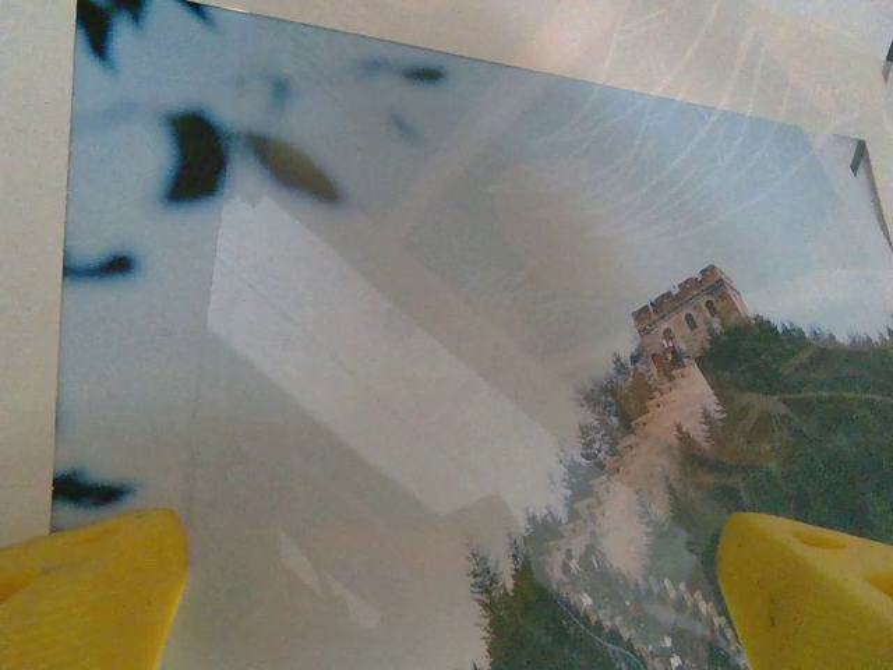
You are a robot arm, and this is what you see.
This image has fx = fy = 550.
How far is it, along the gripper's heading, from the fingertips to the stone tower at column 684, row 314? 7.4 cm.
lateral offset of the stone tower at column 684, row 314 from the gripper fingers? Right by 6.6 cm.
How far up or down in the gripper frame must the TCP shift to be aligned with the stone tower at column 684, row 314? Up by 0.9 cm.
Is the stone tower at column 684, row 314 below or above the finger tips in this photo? Above.
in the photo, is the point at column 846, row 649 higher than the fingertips No.
